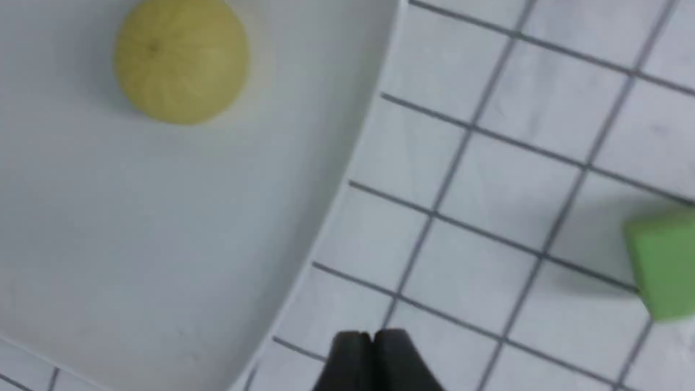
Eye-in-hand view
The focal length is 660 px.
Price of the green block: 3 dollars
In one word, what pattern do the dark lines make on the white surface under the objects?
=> Grid
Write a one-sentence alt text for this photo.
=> A round yellow object rests in a pale dish, with a green block off to the right.
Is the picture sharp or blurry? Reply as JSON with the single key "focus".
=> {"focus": "blurry"}
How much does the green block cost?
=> 3 dollars
Pixel (178, 64) — depth in inches?
=> 10.0 inches
